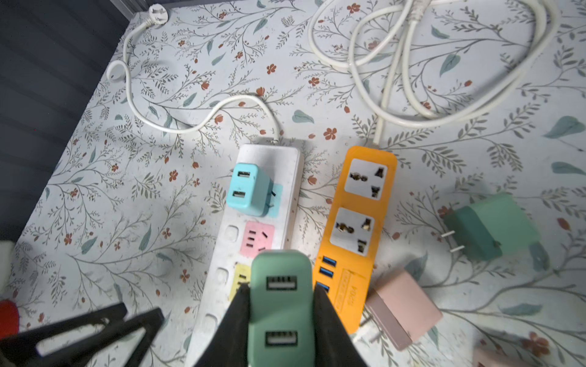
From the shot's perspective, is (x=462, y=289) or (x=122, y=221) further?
(x=122, y=221)

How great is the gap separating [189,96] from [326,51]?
0.232m

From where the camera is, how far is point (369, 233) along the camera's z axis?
7.44 inches

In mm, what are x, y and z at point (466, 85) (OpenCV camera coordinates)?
(208, -100, 232)

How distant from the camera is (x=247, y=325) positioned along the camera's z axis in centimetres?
7.7

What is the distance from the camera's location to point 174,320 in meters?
0.248

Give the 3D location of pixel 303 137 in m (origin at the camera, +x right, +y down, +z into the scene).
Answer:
(0.027, -0.052, 0.270)

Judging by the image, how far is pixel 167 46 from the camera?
410mm

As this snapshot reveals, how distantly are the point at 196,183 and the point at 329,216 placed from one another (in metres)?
0.197

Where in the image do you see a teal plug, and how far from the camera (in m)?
[250, 190], 0.183 m

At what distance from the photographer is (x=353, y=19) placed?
302 mm

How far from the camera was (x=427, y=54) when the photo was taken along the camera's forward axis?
25.6 cm

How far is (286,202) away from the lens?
0.219m

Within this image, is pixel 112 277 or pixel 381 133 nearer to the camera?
pixel 381 133

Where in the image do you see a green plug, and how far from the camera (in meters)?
(282, 317), 0.079 meters

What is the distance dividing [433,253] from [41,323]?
1.720 feet

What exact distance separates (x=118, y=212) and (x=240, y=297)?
0.338 meters

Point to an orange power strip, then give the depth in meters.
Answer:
(358, 222), 0.194 meters

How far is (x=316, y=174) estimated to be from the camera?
251 mm

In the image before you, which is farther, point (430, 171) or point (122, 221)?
point (122, 221)
